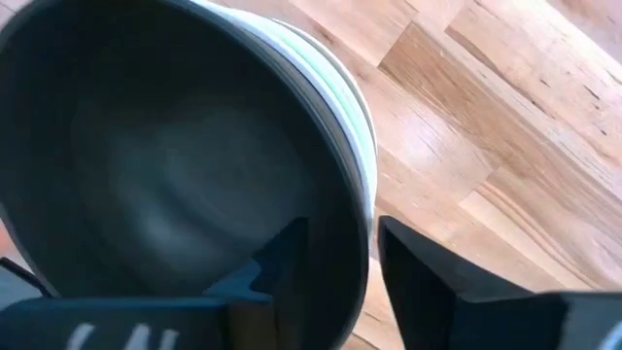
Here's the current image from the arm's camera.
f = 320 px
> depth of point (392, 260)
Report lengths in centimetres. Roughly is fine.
Close to 9 centimetres.
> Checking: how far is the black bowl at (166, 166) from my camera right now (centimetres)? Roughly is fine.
I'd estimate 15 centimetres.
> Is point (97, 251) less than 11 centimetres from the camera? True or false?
false
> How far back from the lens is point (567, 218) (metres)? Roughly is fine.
I'd estimate 0.24 metres.
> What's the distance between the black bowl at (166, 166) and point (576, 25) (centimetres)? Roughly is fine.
About 25 centimetres apart.
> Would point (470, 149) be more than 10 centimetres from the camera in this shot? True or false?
true
